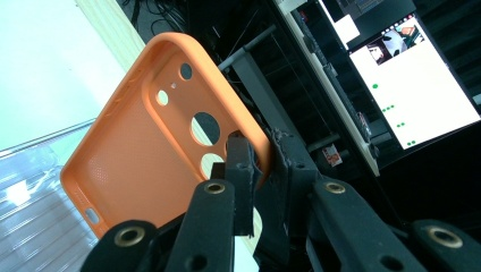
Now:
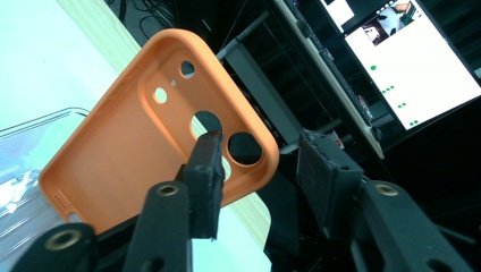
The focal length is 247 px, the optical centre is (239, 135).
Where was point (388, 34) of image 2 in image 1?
[391, 55]
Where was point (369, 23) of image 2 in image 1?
[373, 42]
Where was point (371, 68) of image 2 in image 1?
[373, 86]
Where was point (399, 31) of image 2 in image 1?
[402, 52]
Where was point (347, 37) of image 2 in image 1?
[352, 55]
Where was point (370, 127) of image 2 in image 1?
[368, 144]
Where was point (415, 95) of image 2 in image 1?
[414, 116]
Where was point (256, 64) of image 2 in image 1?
[262, 73]
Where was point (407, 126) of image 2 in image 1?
[405, 145]
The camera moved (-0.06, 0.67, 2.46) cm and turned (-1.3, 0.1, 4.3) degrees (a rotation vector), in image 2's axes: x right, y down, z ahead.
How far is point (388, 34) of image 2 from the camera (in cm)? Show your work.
Same point in image 1: (391, 55)
Lens distortion: small
With the camera's turn undone = (391, 55) rotated by (1.3, -0.1, -4.3) degrees = (385, 38)
Shift in y = 38 − 34 = 4 px, too small to triangulate
Depth ≈ 121.6 cm
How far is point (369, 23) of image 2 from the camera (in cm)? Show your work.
Same point in image 1: (373, 42)
Lens distortion: small
With the camera's turn undone = (373, 42) rotated by (1.3, -0.1, -4.3) degrees = (366, 26)
Shift in x = 366 − 369 = -3 px, too small to triangulate
Depth ≈ 123.6 cm
